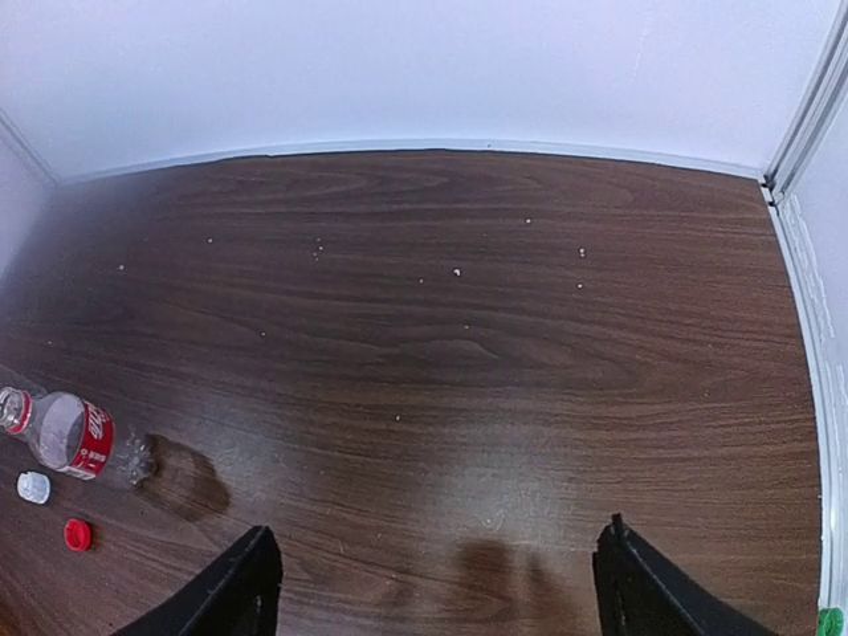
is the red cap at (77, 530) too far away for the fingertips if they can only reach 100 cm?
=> No
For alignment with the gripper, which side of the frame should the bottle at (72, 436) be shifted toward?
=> Right
